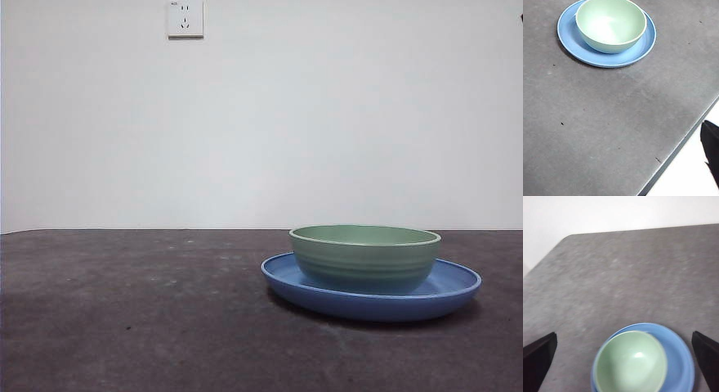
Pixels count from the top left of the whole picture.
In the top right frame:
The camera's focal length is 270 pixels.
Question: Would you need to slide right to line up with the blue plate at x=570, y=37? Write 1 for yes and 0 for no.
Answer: 0

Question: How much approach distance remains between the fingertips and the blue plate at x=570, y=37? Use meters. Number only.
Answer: 0.425

